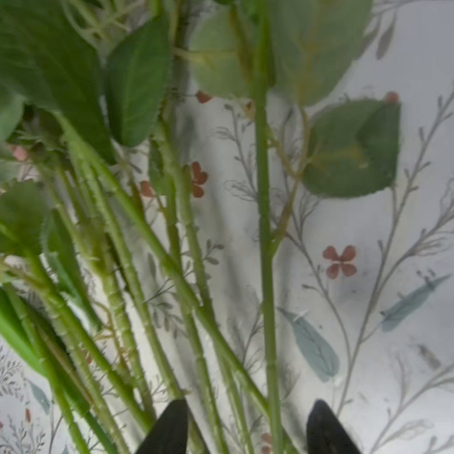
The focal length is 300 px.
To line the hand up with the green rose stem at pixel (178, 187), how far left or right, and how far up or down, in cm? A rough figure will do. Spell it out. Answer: left: three centimetres, up: five centimetres
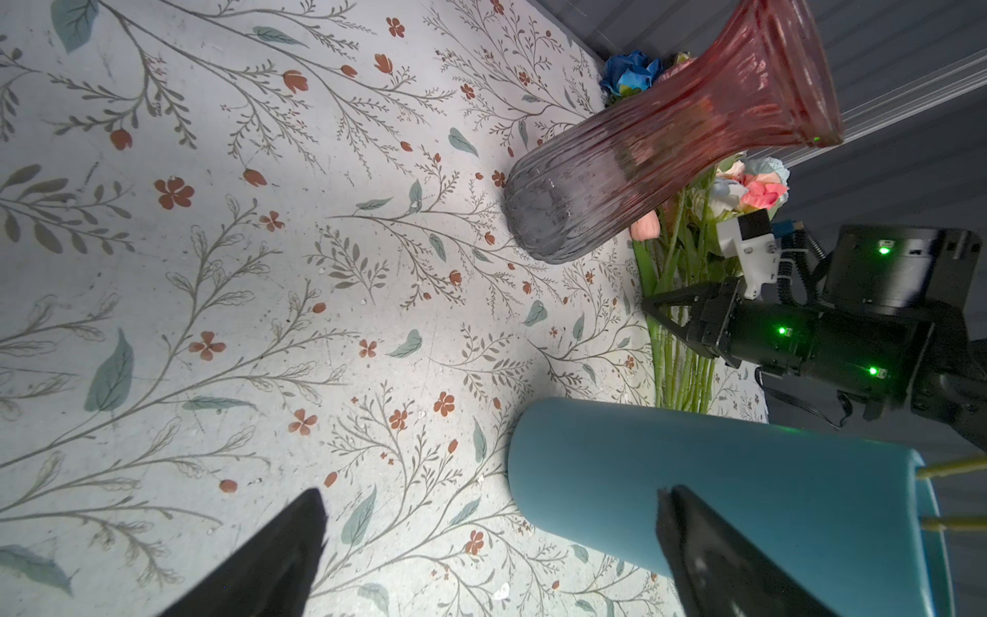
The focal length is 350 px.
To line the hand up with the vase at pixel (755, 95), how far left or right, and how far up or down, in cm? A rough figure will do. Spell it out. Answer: right: fourteen centimetres, up: ten centimetres
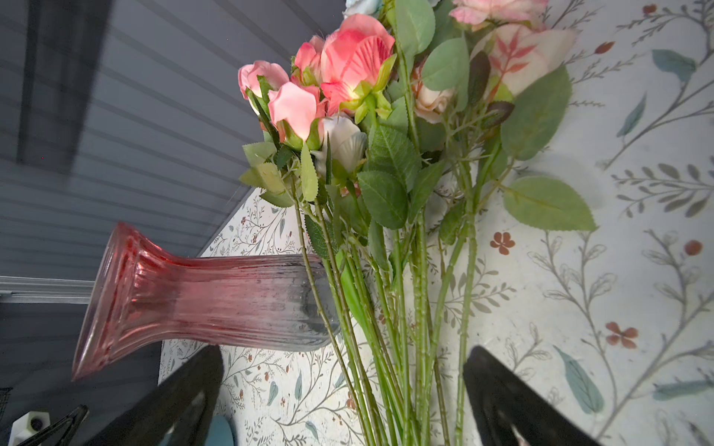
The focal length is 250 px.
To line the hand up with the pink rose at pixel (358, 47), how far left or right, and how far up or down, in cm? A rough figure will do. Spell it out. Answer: right: one centimetre, up: eleven centimetres
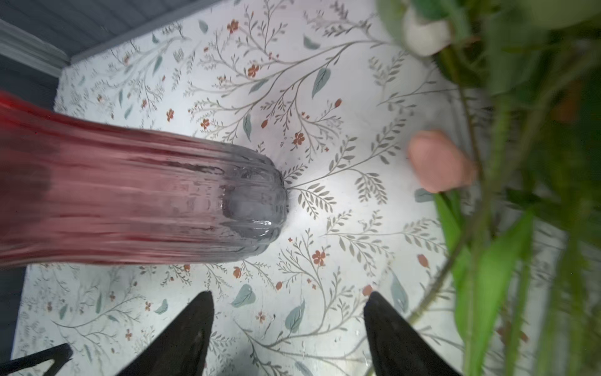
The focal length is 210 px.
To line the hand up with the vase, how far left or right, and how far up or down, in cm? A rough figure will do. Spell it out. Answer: left: six centimetres, up: four centimetres
